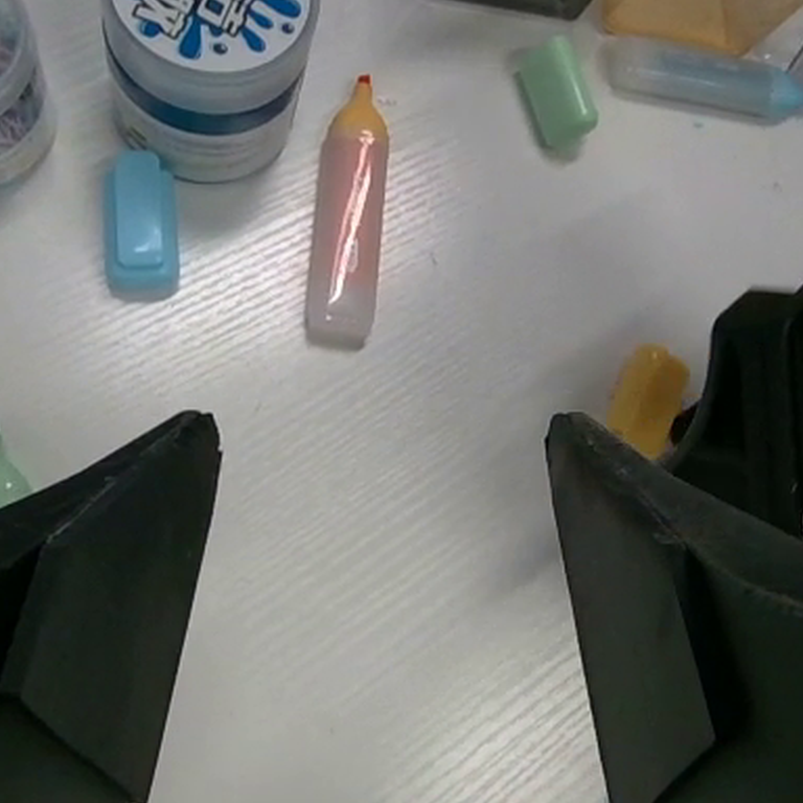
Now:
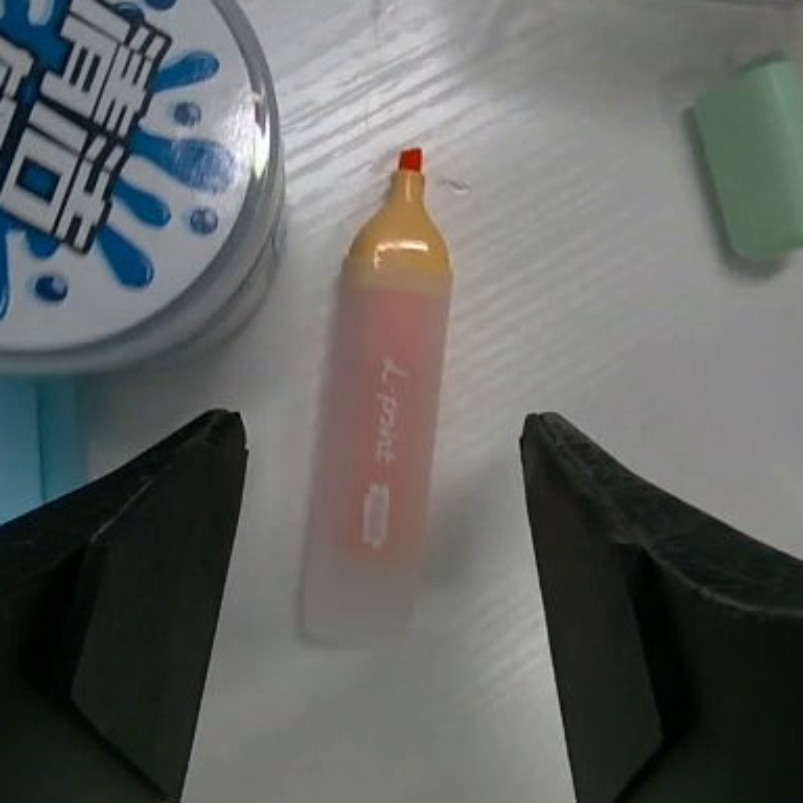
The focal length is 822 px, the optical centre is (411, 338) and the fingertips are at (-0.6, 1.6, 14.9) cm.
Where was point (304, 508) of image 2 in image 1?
[306, 261]
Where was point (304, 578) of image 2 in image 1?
[308, 302]
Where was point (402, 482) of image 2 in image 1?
[366, 240]
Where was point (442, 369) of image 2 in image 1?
[384, 191]
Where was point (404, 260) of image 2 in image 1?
[363, 124]
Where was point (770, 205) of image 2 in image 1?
[562, 110]
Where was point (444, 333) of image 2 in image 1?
[385, 171]
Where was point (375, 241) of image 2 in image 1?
[346, 117]
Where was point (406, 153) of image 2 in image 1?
[361, 76]
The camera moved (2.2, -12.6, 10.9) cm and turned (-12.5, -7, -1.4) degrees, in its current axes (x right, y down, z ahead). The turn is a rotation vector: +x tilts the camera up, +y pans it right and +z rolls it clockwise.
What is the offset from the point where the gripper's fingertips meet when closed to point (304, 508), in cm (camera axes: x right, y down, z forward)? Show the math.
Match in image 1: (306, 261)
Lens distortion: small
With the camera's turn undone = (306, 261) rotated by (12.5, 7, 1.4) degrees = (409, 73)
Parallax in y = 73 - 508 = -435 px
Pixels from centre = 73 - 338 = -265 px
Depth = (focal length * move down - pixels from centre * move ahead) / parallax = (822 * (-12.6) - (-265) * 10.9) / (-435) = (-10357.2 - (-2888.5)) / (-435) = -7468.7 / (-435) = 17.2 cm
Right of the camera = (x - centre x) * depth / focal length = (304 - 411) * 17.2 / 822 = -2.2 cm
Down from the camera = (y - centre y) * depth / focal length = (508 - 338) * 17.2 / 822 = 3.6 cm
From the fingertips = (right, down, depth) - fingertips = (-2.2, 3.6, 17.2) - (-0.6, 1.6, 14.9) = (-1.6, 2.0, 2.3) cm
Is that point where the fingertips would close? no
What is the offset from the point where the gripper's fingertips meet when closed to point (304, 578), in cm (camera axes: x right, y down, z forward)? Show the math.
Match in image 1: (308, 302)
Lens distortion: small
With the camera's turn undone = (308, 302) rotated by (12.5, 7, 1.4) degrees = (411, 117)
Parallax in y = 117 - 578 = -461 px
Pixels from centre = 117 - 338 = -221 px
Depth = (focal length * move down - pixels from centre * move ahead) / parallax = (822 * (-12.6) - (-221) * 10.9) / (-461) = (-10357.2 - (-2408.9)) / (-461) = -7948.3 / (-461) = 17.2 cm
Right of the camera = (x - centre x) * depth / focal length = (304 - 411) * 17.2 / 822 = -2.2 cm
Down from the camera = (y - centre y) * depth / focal length = (578 - 338) * 17.2 / 822 = 5.0 cm
From the fingertips = (right, down, depth) - fingertips = (-2.2, 5.0, 17.2) - (-0.6, 1.6, 14.9) = (-1.6, 3.4, 2.3) cm
Is that point where the fingertips would close? no
